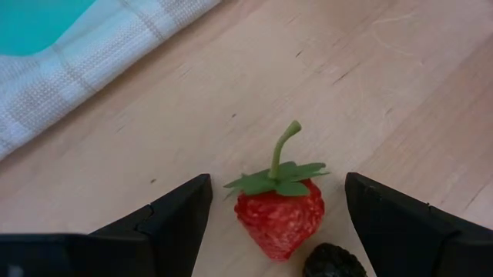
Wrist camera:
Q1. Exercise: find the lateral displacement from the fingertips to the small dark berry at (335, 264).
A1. 2.3 centimetres to the right.

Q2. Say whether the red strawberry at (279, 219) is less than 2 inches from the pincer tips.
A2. Yes.

